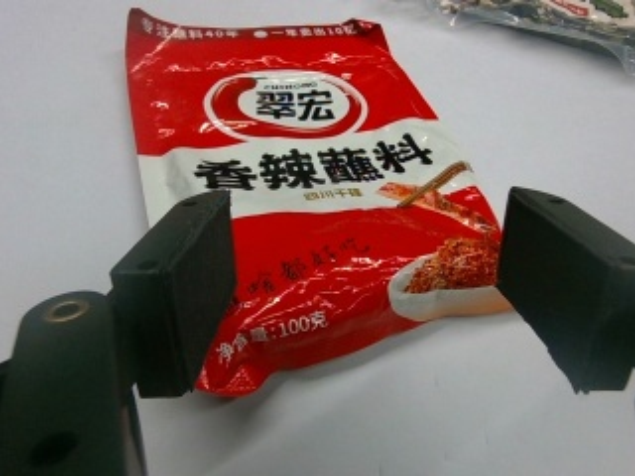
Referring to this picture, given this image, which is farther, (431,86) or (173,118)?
(431,86)

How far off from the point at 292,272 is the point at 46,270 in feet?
0.313

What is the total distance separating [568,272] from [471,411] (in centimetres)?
8.4

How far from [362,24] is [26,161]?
0.204 m

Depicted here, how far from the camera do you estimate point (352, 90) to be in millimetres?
243

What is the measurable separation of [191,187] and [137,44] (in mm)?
109

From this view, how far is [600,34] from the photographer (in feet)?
0.909

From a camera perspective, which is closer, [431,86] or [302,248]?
[302,248]

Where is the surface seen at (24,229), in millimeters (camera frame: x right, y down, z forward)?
(-116, -4, 177)

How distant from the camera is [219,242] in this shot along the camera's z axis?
0.099 meters

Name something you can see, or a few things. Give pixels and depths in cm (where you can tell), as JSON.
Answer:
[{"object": "clear bag", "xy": [616, 24]}, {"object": "red sachet", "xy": [308, 187], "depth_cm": 18.8}]

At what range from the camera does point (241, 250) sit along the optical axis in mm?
151

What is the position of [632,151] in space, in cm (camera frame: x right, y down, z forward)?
(17.9, -4.9, 23.4)

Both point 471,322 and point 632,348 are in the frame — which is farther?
point 471,322

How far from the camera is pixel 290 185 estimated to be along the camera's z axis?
0.189 metres

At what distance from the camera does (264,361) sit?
138 millimetres

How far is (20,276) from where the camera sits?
0.538 feet

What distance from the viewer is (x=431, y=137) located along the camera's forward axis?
21.6 centimetres
